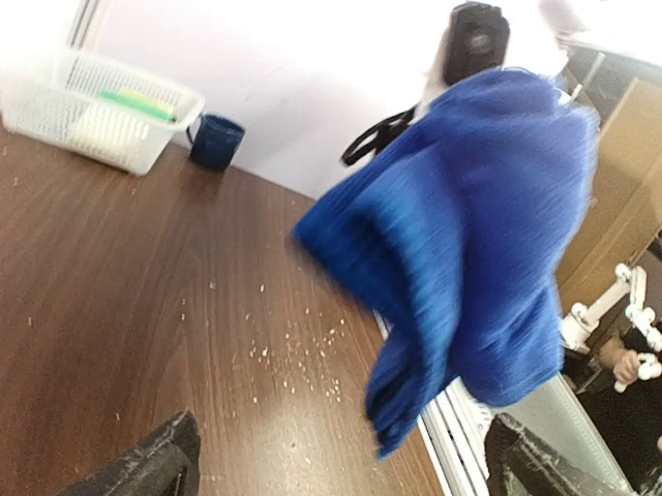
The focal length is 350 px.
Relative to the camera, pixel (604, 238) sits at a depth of 84.6 inches.
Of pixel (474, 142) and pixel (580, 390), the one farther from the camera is pixel (580, 390).
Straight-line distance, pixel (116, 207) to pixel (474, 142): 17.3 inches.
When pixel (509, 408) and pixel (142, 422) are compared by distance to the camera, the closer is pixel (142, 422).
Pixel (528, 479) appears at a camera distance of 2.6 inches.
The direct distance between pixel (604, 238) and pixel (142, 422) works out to 115.6 inches.
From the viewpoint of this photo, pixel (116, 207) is 15.1 inches away.
